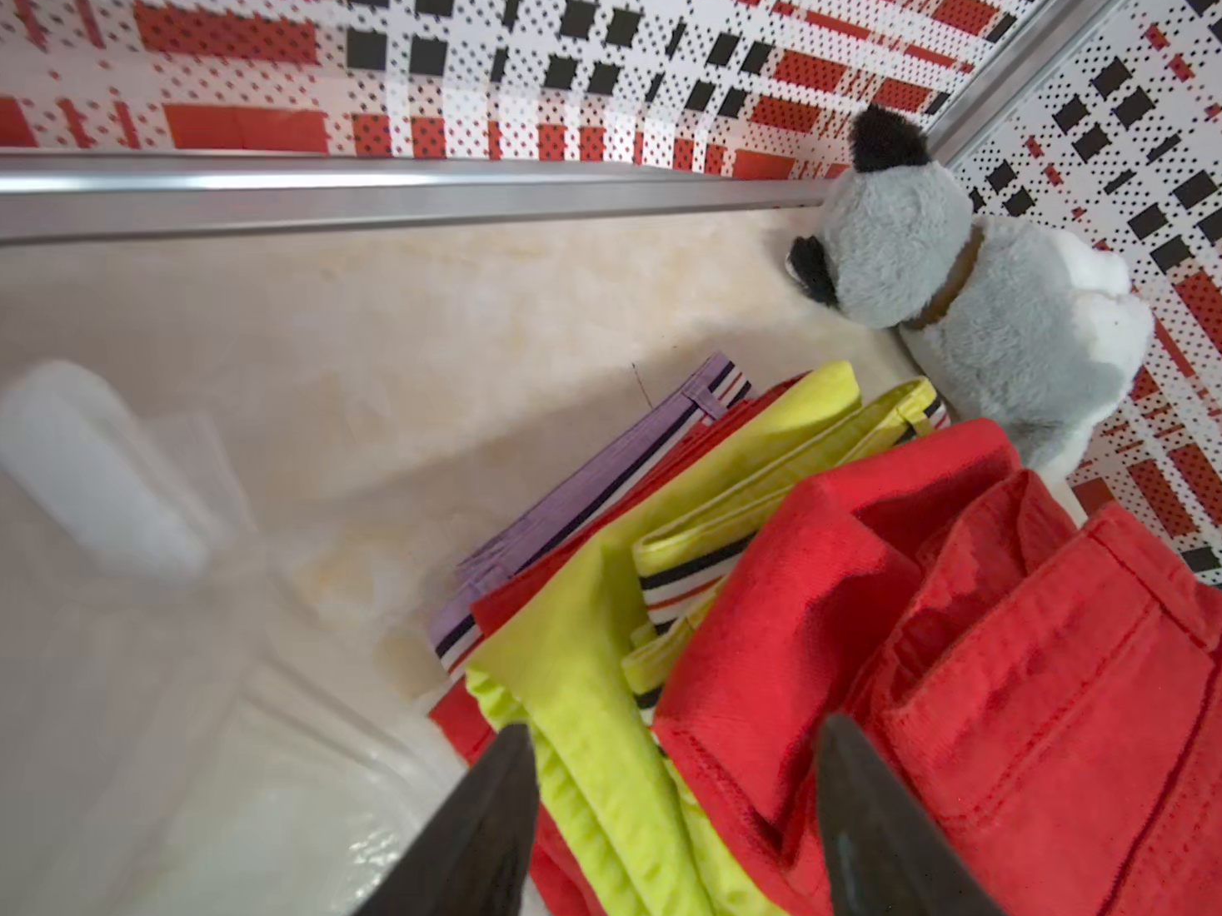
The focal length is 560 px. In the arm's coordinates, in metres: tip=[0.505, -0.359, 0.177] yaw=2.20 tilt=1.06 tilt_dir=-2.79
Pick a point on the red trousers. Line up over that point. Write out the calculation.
Red trousers: pixel (1157, 772)
Going straight down, the gripper lands at: (559, 759)
Offset right in the picture ≈ 0.164 m
Offset up in the picture ≈ -0.004 m
Picture right, in the arm's axes = (cos(yaw), sin(yaw)) = (cos(2.20), sin(2.20)) = (-0.589, 0.808)
Picture up, in the arm's axes = (-sin(yaw), cos(yaw)) = (-0.808, -0.589)
Move = offset right * picture right + offset up * picture up = 0.164 * (-0.589, 0.808) + (-0.004) * (-0.808, -0.589) = (-0.093, 0.135) m
New position = tip + move = (0.505, -0.359) + (-0.093, 0.135) = (0.412, -0.224) m
Distance to move = sqrt((-0.093)^2 + 0.135^2) = 0.164 m
Lined up before moving (within 0.02 m)? 0.164 >= 0.02, so no
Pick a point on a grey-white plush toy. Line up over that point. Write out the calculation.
Grey-white plush toy: pixel (1024, 324)
Going straight down, the gripper lands at: (559, 759)
Offset right in the picture ≈ 0.283 m
Offset up in the picture ≈ 0.232 m
Picture right, in the arm's axes = (cos(yaw), sin(yaw)) = (cos(2.20), sin(2.20)) = (-0.589, 0.808)
Picture up, in the arm's axes = (-sin(yaw), cos(yaw)) = (-0.808, -0.589)
Move = offset right * picture right + offset up * picture up = 0.283 * (-0.589, 0.808) + 0.232 * (-0.808, -0.589) = (-0.354, 0.092) m
New position = tip + move = (0.505, -0.359) + (-0.354, 0.092) = (0.151, -0.267) m
Distance to move = sqrt((-0.354)^2 + 0.092^2) = 0.366 m
Lined up before moving (within 0.02 m)? 0.366 >= 0.02, so no
